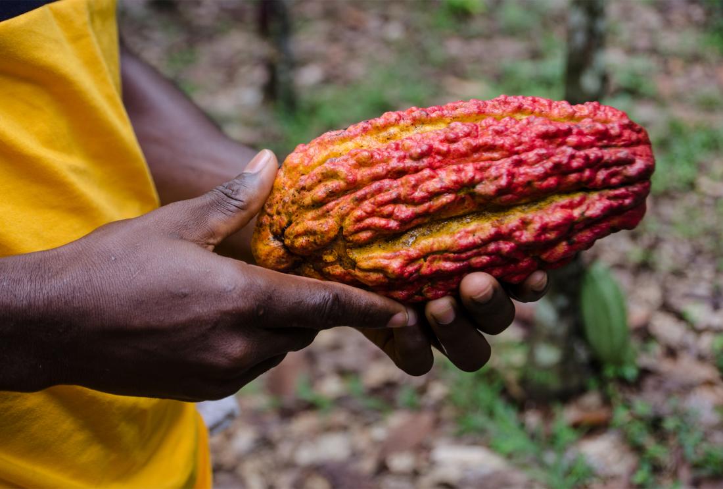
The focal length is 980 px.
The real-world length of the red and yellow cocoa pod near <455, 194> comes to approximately 8 inches.
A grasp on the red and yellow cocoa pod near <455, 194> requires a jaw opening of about 3 inches.
